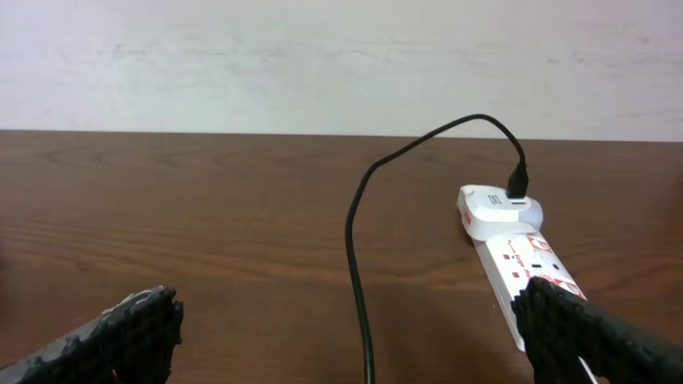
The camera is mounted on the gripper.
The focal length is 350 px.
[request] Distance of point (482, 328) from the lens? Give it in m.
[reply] 0.273
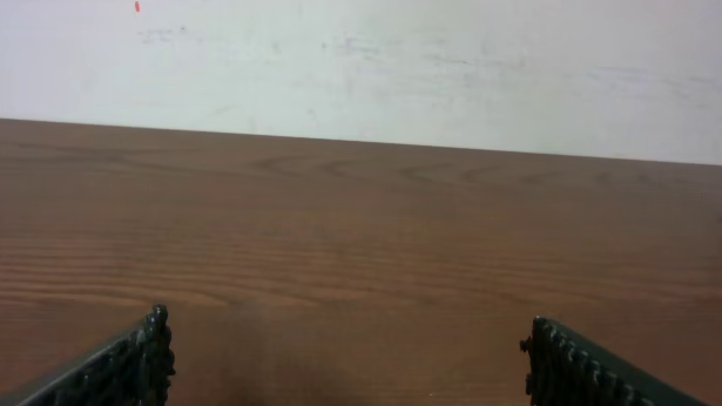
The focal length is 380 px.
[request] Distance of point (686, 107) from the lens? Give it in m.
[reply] 0.682
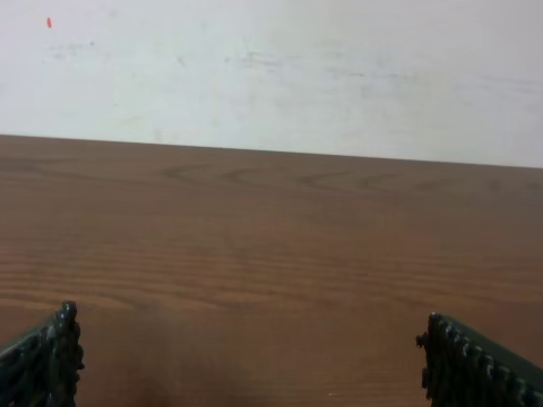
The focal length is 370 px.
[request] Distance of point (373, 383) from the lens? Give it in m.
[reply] 0.277
